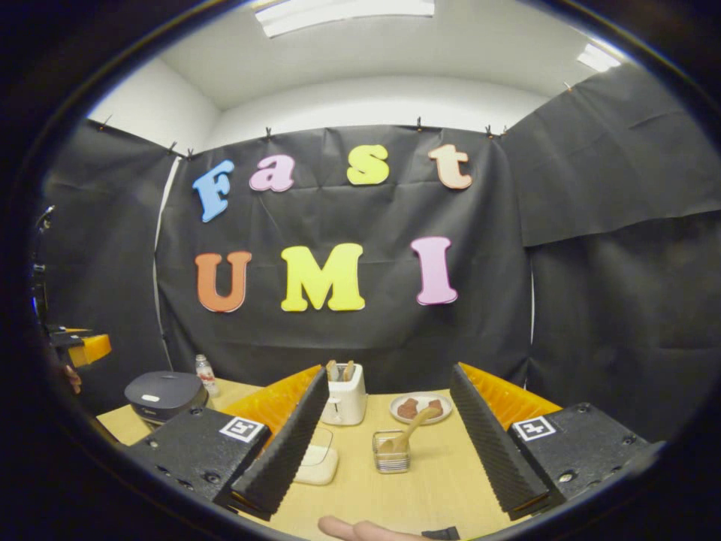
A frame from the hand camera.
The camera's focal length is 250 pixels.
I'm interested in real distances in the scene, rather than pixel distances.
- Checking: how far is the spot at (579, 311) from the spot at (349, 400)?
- 84.7 centimetres.
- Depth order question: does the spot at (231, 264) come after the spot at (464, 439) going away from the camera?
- Yes.
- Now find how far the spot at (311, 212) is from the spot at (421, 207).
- 49.1 centimetres.
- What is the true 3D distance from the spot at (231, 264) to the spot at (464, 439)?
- 113.9 centimetres.
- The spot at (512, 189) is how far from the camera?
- 95.7 centimetres.
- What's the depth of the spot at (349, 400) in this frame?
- 57.0 centimetres.
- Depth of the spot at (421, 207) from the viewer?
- 99.6 centimetres.
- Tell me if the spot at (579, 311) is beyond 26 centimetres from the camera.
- Yes.
